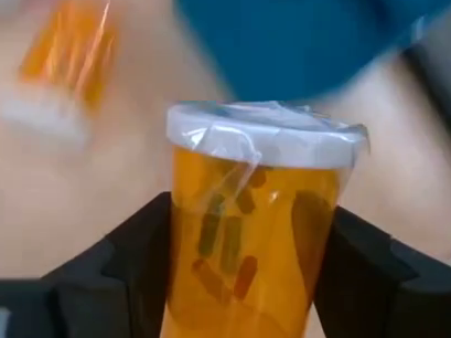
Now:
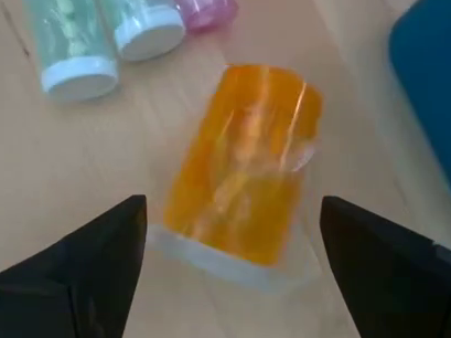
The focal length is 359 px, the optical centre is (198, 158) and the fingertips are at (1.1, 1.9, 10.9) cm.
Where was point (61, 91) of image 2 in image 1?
out of view
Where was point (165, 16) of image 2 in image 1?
out of view
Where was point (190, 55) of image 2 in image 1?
[25, 17]
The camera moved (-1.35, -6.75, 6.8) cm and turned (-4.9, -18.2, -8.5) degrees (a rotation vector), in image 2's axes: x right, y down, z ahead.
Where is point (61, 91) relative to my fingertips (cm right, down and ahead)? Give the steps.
Match in image 1: out of view, so can't triangulate
Depth by eye ≈ 12.8 cm
Right of the camera = (x - centre x) × depth / focal length = (61 - 198) × 12.8 / 359 = -4.9 cm
Down from the camera = (y - centre y) × depth / focal length = (91 - 158) × 12.8 / 359 = -2.4 cm
From the fingertips = (right, down, depth) - fingertips = (-4.9, -2.4, 12.8) - (1.1, 1.9, 10.9) = (-6.0, -4.3, 1.9) cm
Would the fingertips close on that exact spot? no
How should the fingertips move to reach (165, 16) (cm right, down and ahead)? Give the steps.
Match in image 1: out of view, so can't triangulate
Depth by eye ≈ 12.5 cm
Right of the camera = (x - centre x) × depth / focal length = (165 - 198) × 12.5 / 359 = -1.1 cm
Down from the camera = (y - centre y) × depth / focal length = (16 - 158) × 12.5 / 359 = -4.9 cm
From the fingertips = (right, down, depth) - fingertips = (-1.1, -4.9, 12.5) - (1.1, 1.9, 10.9) = (-2.2, -6.8, 1.6) cm
Would the fingertips close on that exact spot? no
